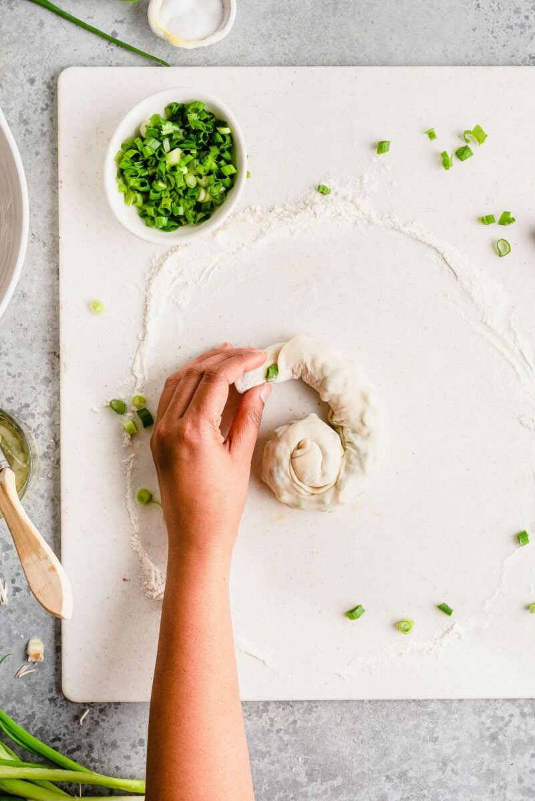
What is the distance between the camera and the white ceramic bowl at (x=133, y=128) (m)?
0.767

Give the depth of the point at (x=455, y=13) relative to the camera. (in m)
0.800

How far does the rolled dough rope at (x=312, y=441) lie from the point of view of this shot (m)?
0.768

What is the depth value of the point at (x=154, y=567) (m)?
0.797

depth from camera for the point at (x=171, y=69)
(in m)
0.789

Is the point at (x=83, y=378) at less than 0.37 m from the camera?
No

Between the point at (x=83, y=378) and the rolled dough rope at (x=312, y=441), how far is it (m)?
0.179

